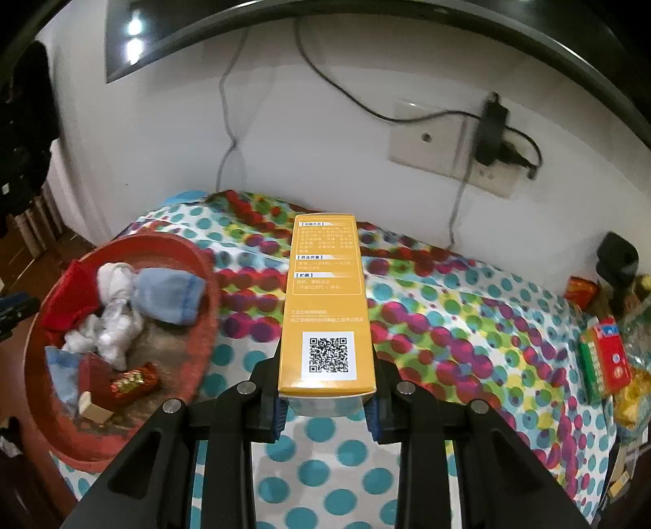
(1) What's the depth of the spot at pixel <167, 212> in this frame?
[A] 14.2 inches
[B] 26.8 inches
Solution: [A]
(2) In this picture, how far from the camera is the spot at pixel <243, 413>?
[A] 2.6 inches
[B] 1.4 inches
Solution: [A]
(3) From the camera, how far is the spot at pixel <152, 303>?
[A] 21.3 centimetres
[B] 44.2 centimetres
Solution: [A]
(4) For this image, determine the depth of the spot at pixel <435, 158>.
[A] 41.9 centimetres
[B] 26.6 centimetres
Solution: [B]
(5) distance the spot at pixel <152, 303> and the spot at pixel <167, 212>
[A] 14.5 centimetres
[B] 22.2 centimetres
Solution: [B]
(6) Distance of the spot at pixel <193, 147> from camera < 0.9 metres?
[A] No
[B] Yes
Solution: [B]
